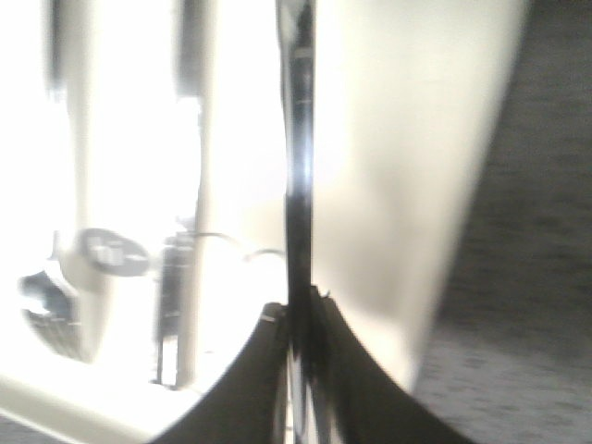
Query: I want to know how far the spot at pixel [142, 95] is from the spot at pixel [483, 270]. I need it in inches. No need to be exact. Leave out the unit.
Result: 5
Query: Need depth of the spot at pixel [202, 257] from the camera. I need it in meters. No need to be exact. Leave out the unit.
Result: 0.17
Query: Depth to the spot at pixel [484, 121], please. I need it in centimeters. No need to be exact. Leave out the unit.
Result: 13
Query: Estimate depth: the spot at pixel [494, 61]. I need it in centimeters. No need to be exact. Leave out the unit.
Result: 13
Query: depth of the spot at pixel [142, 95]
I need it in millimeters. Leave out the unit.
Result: 156
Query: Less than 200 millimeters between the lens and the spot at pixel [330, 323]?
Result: Yes
